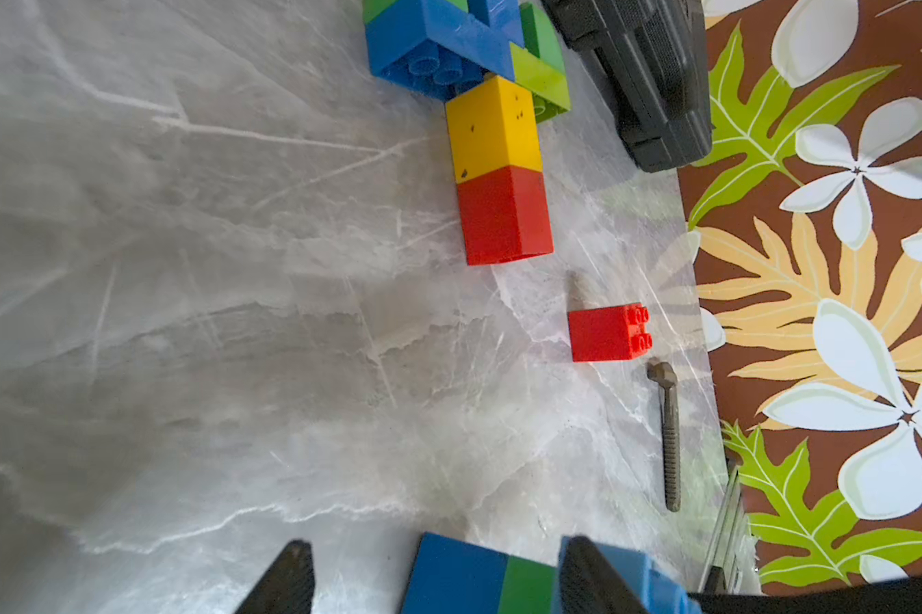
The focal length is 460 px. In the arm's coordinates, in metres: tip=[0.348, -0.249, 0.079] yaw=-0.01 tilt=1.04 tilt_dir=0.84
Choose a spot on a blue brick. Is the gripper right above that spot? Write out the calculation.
Blue brick: at (456, 586)
Going straight down, the gripper lands at: (270, 524)
Offset right in the image ≈ 0.062 m
Offset up in the image ≈ -0.025 m
Image right, in the arm's axes = (cos(yaw), sin(yaw)) = (cos(-0.01), sin(-0.01)) = (1.000, -0.010)
Image up, in the arm's axes = (-sin(yaw), cos(yaw)) = (0.010, 1.000)
Move = offset right × image right + offset up × image up = 0.062 × (1.000, -0.010) + (-0.025) × (0.010, 1.000) = (0.062, -0.026) m
Target = tip + move = (0.348, -0.249) + (0.062, -0.026) = (0.410, -0.275) m
Length of the move = √(0.062² + (-0.026)²) = 0.067 m
Lined up (within 0.02 m)? 0.067 ≥ 0.02, so no
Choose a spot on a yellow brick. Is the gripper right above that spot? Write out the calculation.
Yellow brick: at (492, 113)
Going straight down, the gripper lands at: (270, 524)
Offset right in the image ≈ 0.077 m
Offset up in the image ≈ 0.157 m
Image right, in the arm's axes = (cos(yaw), sin(yaw)) = (cos(-0.01), sin(-0.01)) = (1.000, -0.010)
Image up, in the arm's axes = (-sin(yaw), cos(yaw)) = (0.010, 1.000)
Move = offset right × image right + offset up × image up = 0.077 × (1.000, -0.010) + 0.157 × (0.010, 1.000) = (0.079, 0.156) m
Target = tip + move = (0.348, -0.249) + (0.079, 0.156) = (0.427, -0.093) m
Length of the move = √(0.079² + 0.156²) = 0.175 m
Lined up (within 0.02 m)? 0.175 ≥ 0.02, so no
